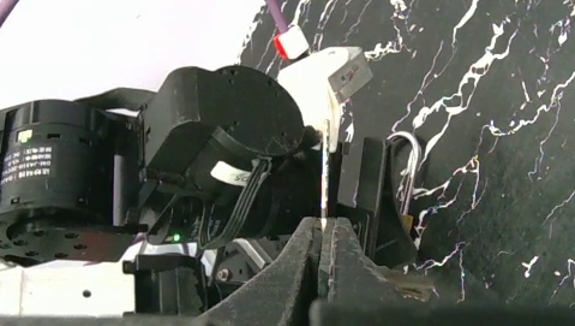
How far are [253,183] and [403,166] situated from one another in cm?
21.3

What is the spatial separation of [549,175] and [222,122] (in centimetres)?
23.0

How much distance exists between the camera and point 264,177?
0.265m

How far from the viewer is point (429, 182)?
420 mm

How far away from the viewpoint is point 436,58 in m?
0.443

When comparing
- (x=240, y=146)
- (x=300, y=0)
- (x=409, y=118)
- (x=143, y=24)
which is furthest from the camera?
(x=143, y=24)

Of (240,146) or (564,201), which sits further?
(564,201)

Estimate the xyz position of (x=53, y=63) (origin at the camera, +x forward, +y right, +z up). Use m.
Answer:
(0.670, -0.281, 0.121)

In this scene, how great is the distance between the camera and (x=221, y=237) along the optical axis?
0.975 feet

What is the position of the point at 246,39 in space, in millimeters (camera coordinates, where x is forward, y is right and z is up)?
(719, -53, 167)

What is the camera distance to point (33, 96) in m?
0.676

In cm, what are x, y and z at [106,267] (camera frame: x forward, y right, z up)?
(45.5, -15.0, -8.7)

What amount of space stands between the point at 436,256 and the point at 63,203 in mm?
267

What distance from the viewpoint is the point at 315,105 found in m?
0.323

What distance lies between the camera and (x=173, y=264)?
1.561 feet

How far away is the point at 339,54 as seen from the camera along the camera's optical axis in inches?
13.64

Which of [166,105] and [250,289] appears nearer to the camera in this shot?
[250,289]

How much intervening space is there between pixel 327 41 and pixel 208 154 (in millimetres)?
351

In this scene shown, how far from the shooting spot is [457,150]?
405mm

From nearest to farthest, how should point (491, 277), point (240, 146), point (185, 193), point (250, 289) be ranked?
point (250, 289) → point (240, 146) → point (185, 193) → point (491, 277)

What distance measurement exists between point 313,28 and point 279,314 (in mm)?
552

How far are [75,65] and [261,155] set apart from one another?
1.672 feet

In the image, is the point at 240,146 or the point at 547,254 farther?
the point at 547,254
